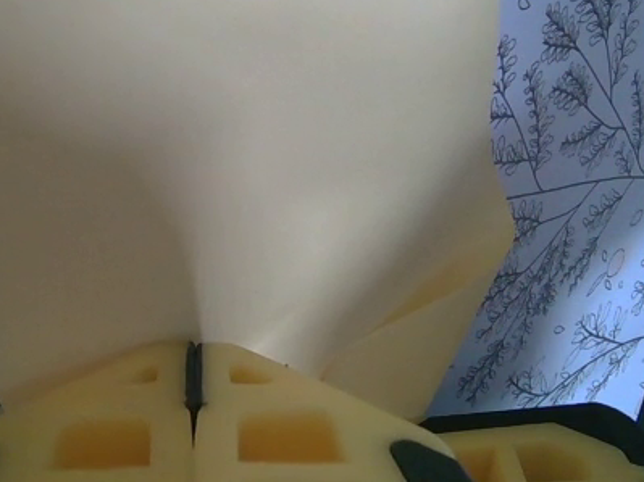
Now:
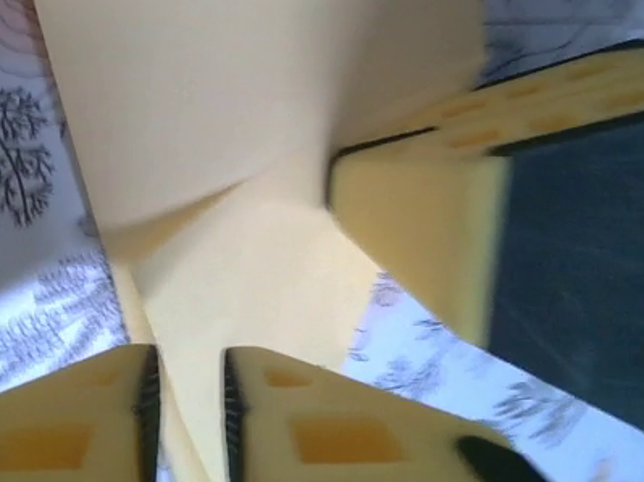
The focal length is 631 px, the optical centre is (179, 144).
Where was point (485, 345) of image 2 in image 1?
moved
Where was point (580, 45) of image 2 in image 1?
[588, 207]
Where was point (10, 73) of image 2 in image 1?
out of view
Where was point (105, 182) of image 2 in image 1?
hidden
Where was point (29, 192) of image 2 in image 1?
out of view
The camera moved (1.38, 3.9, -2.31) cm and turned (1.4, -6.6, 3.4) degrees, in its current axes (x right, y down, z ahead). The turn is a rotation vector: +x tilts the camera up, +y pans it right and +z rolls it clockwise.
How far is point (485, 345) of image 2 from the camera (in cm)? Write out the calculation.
Match in image 1: it moved, so can't triangulate
Depth by eye ≈ 10.7 cm
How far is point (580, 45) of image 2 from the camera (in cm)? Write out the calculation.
Match in image 1: (588, 207)
Lens distortion: small
With the camera's turn undone = (588, 207) rotated by (-1.4, 6.6, -3.4) degrees = (705, 200)
Shift in y = 200 - 45 = 155 px
Pixels from centre = 200 - 144 = 56 px
Depth = (focal length * move down - pixels from centre * move ahead) / shift = (631 * 3.9 - 56 * (-2.31)) / 155 = (2460.9 - (-129.36)) / 155 = 2590.26 / 155 = 16.7 cm
